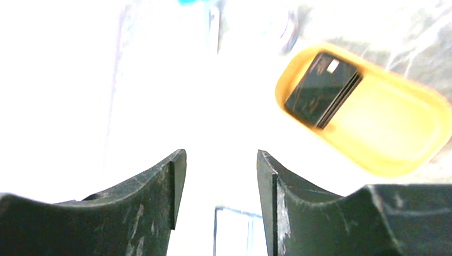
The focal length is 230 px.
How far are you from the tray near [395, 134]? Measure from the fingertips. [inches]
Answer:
9.0 in
